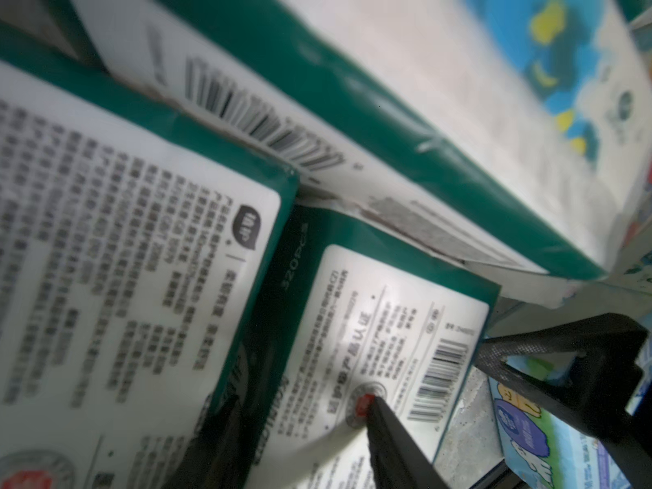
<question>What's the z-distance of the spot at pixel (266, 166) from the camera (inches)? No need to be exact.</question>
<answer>approximately 3 in</answer>
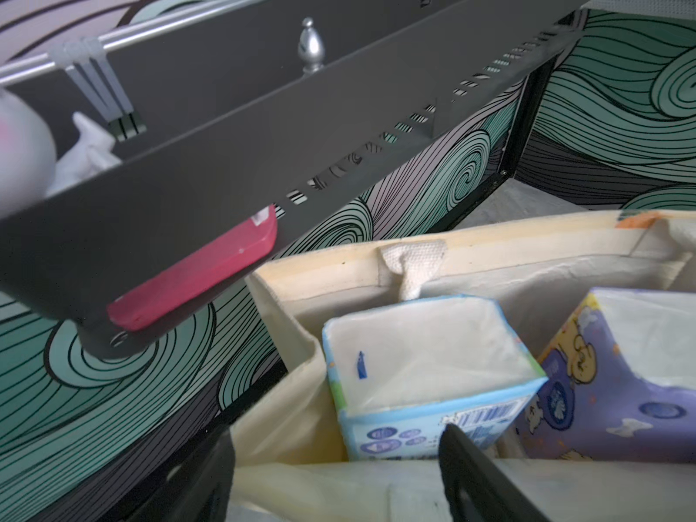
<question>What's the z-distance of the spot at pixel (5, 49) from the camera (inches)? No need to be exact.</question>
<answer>approximately 6 in</answer>
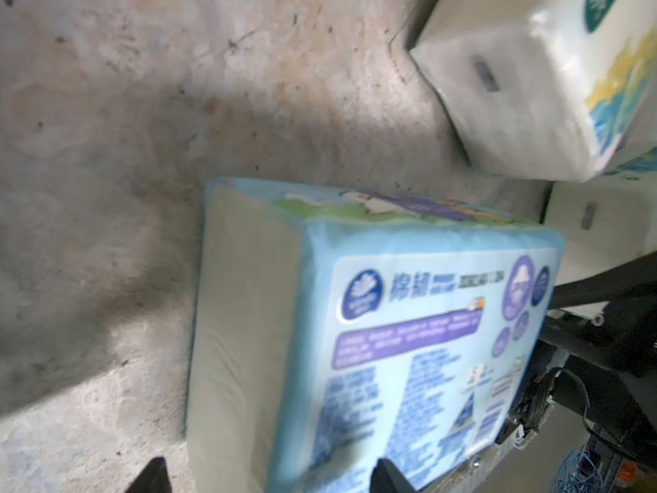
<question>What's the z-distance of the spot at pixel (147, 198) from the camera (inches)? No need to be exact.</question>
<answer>approximately 4 in</answer>
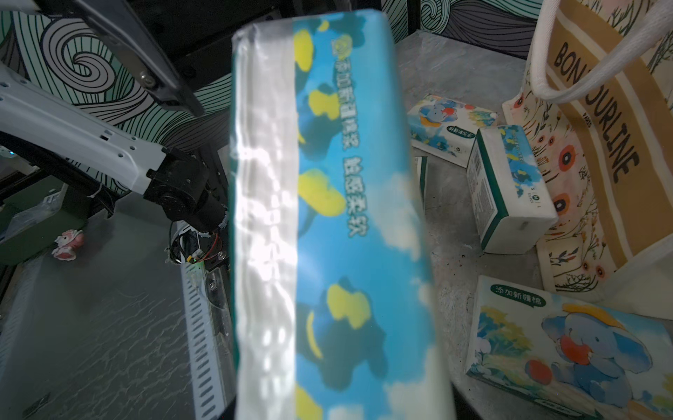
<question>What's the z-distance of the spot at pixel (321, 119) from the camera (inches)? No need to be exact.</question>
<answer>approximately 3 in</answer>
